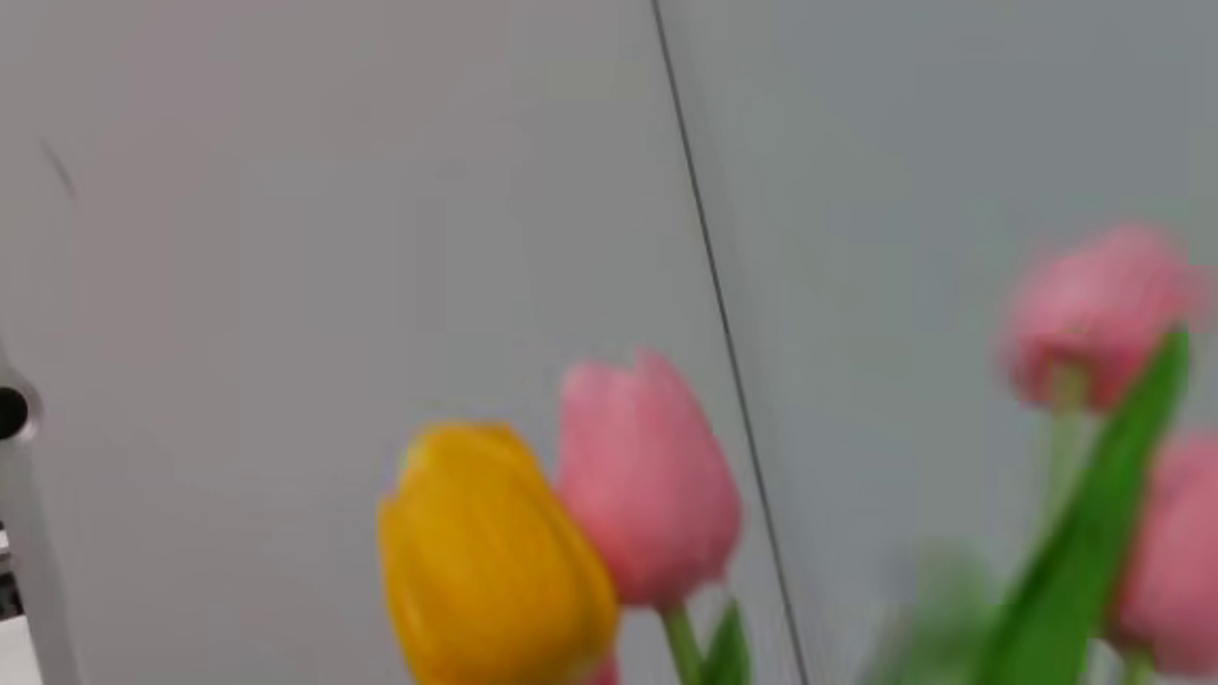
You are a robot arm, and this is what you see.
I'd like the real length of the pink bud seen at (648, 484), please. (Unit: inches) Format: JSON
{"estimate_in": 1.7}
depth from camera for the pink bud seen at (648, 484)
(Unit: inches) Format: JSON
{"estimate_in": 8.4}
